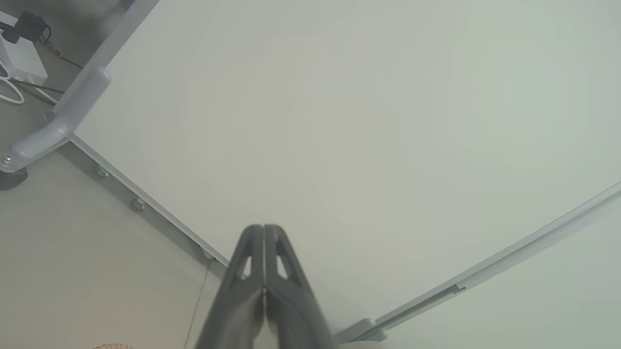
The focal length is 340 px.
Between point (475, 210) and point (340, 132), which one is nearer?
point (340, 132)

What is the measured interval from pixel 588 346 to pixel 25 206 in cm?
153.6

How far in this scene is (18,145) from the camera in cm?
55.2

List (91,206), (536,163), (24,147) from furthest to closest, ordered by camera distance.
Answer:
(536,163)
(91,206)
(24,147)

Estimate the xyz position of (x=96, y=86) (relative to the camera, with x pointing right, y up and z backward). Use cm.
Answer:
(-42.1, 17.5, -63.0)

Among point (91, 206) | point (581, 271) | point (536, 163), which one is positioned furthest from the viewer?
point (581, 271)

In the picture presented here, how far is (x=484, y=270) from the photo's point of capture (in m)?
0.950

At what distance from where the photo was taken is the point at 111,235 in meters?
0.685

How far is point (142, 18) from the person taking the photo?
0.591 meters

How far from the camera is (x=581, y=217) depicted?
0.864 m

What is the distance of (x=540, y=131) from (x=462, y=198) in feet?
0.672

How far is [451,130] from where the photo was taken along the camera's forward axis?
0.747 m

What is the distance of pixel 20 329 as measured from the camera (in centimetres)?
43.8

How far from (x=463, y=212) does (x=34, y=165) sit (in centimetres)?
96.0

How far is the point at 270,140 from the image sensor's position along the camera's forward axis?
0.725 metres

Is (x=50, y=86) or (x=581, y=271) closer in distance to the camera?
(x=50, y=86)

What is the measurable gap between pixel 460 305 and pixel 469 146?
487 millimetres

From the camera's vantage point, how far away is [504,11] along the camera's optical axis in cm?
64.0

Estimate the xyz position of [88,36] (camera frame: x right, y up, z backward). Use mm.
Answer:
(-818, 514, -1176)

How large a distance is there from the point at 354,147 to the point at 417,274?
0.427 metres

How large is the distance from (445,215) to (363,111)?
1.120 ft

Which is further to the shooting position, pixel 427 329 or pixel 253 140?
pixel 427 329

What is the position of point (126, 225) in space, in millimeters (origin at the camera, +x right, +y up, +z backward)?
(-425, -119, -741)
